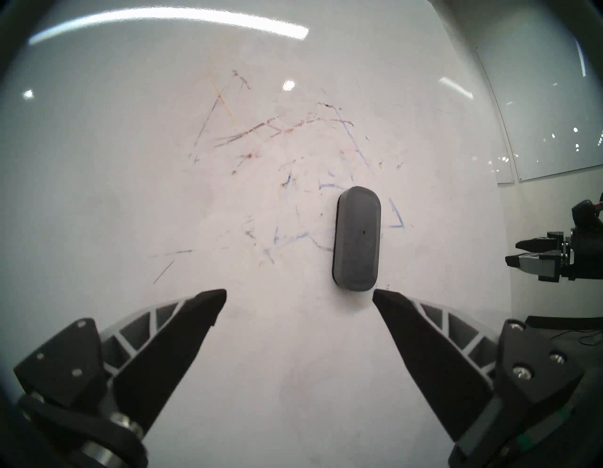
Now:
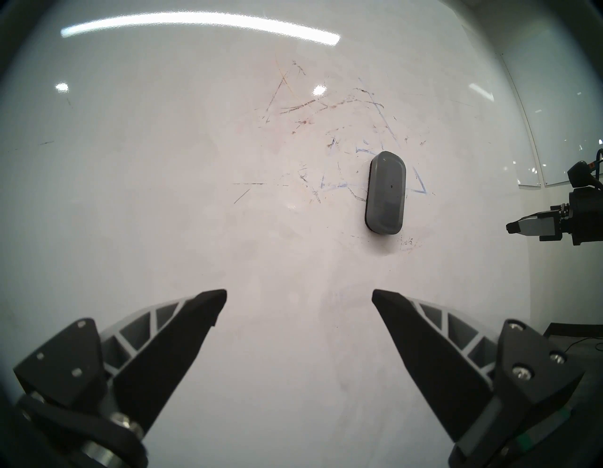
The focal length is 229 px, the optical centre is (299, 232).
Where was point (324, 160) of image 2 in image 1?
[277, 205]
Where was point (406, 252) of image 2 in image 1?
hidden
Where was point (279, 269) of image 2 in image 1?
[222, 360]
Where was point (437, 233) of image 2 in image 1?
[417, 272]
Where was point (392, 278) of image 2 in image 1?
[366, 338]
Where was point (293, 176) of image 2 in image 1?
[235, 233]
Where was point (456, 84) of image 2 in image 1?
[436, 89]
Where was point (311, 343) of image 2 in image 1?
[272, 432]
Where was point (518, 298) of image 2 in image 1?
[500, 317]
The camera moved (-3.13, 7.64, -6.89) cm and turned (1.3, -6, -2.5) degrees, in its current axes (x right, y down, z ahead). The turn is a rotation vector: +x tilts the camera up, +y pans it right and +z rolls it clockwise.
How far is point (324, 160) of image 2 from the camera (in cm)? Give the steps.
In image 1: (277, 205)
Lens distortion: small
With the camera's turn undone = (277, 205) rotated by (-1.3, 6, 2.5) degrees = (302, 210)
Parallax in y = 210 - 160 = 50 px
Pixels from centre = 210 - 232 = -22 px
Depth = (focal length * move down - pixels from centre * move ahead) / parallax = (229 * 7.64 - (-22) * (-6.89)) / 50 = (1749.56 - 151.58) / 50 = 1597.98 / 50 = 32.0 cm
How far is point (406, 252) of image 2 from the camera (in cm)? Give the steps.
In image 1: hidden, so can't triangulate
Depth by eye ≈ 35.9 cm
